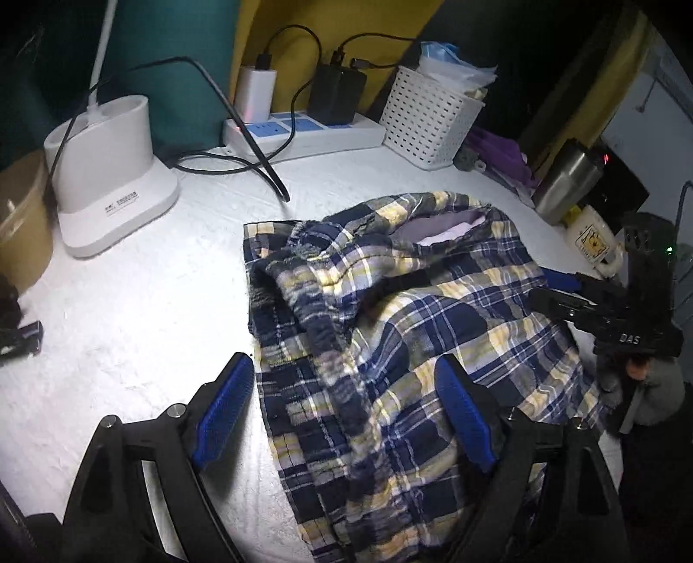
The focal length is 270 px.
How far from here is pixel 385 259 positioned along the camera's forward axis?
122 mm

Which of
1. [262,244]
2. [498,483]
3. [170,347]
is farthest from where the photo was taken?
[262,244]

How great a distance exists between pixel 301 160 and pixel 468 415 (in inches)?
9.90

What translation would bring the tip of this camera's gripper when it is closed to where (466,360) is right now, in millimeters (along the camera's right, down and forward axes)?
(70, 6, 3)

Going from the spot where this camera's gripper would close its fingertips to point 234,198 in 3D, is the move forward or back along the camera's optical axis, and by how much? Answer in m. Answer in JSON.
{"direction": "forward", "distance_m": 0.052}

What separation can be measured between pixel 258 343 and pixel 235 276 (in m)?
0.051

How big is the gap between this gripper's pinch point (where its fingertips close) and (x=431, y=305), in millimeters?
56

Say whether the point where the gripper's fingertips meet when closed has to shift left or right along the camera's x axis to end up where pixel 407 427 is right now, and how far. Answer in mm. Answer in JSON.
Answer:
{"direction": "right", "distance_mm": 29}

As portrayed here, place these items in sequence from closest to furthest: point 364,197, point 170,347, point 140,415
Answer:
point 140,415, point 170,347, point 364,197

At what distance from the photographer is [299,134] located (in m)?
0.221

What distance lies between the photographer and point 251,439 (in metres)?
0.099

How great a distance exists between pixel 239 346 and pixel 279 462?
2.39 inches

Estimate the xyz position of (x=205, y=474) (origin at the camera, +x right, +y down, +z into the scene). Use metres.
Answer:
(-0.061, 0.082, 0.082)

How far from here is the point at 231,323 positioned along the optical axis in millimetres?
129

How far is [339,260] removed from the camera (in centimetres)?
11.9

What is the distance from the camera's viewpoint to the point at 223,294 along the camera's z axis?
137mm

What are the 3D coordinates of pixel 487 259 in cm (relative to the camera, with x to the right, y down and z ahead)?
(11.4, -2.3, 18.7)

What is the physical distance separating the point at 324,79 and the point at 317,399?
285mm

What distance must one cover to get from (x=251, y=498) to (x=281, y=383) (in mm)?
58

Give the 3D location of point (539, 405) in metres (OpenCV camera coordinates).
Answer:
(0.126, 0.076, 0.123)

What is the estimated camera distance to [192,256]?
144 mm

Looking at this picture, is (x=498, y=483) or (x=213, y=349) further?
(x=213, y=349)

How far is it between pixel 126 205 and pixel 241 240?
97 millimetres

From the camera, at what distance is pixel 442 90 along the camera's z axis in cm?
22.2

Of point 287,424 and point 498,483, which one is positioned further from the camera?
point 287,424

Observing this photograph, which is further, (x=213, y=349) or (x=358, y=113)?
(x=358, y=113)

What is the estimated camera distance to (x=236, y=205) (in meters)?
0.179
